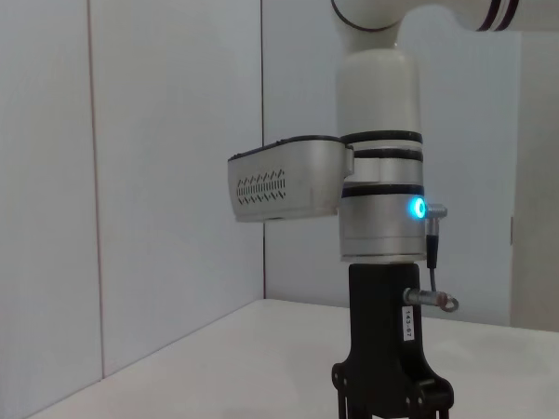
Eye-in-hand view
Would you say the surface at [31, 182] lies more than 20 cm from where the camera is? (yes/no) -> Yes.
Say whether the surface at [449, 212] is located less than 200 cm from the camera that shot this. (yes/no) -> Yes.
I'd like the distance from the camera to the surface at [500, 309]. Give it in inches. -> Approximately 33.9 in.
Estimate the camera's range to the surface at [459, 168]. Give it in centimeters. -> Approximately 86.8 cm.
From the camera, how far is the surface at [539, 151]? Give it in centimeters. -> Approximately 157.4 cm.
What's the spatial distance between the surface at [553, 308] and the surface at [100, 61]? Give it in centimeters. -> Approximately 143.1 cm.
